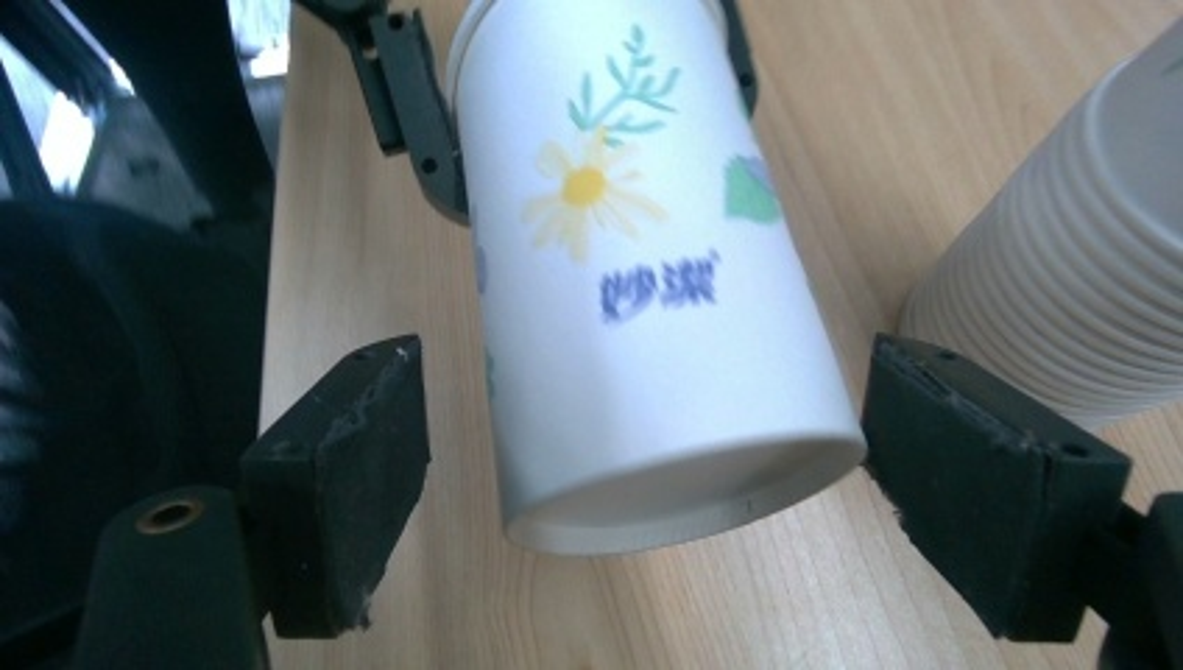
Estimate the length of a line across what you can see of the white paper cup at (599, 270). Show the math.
Actual span ~ 4.7 cm
Endpoints: (482, 286), (791, 246)
Apparent span = sqrt((791 - 482)**2 + (286 - 246)**2) = 312 px
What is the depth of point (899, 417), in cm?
8.4
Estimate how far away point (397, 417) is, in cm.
8.3
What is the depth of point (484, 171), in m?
0.098
